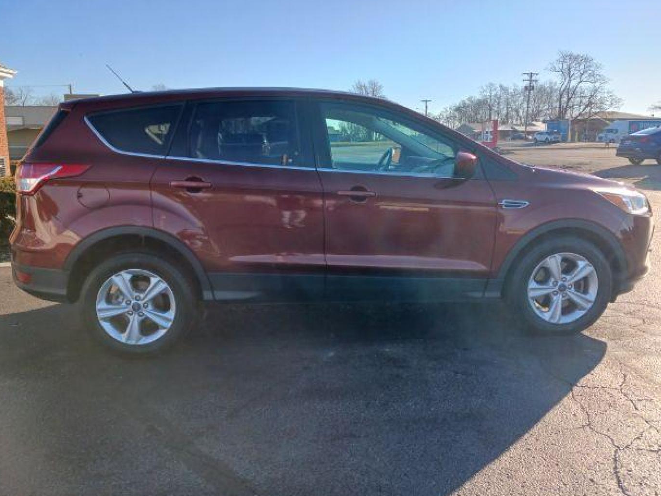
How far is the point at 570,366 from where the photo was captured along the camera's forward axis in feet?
12.6

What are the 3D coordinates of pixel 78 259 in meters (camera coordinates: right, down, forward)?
(-1.83, 0.08, 3.87)

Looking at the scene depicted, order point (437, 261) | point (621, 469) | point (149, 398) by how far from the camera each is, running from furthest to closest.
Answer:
point (437, 261) → point (149, 398) → point (621, 469)

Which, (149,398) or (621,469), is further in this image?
(149,398)

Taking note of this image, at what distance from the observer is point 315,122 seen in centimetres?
400

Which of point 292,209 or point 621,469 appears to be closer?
point 621,469

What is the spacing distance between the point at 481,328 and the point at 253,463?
253 centimetres

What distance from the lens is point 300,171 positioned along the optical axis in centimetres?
390

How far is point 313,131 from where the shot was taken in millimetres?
3981

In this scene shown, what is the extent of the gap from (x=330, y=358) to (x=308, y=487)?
4.79 feet

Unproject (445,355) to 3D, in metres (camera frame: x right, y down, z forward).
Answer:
(0.87, 0.81, 4.04)

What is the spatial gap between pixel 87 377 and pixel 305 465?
72.6 inches

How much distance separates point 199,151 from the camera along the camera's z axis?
3901 mm

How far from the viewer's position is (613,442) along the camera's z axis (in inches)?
115

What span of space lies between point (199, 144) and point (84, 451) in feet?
7.06

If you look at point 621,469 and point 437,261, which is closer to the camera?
point 621,469

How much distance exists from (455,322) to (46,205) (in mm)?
3407

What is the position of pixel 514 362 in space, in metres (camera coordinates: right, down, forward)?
(1.36, 0.84, 3.93)

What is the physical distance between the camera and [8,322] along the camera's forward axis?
4.78 metres

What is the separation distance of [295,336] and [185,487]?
77.1 inches

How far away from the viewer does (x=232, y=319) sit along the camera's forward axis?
4855 mm

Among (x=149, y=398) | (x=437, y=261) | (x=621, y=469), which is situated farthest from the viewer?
(x=437, y=261)

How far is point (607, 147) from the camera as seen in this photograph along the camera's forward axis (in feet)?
176
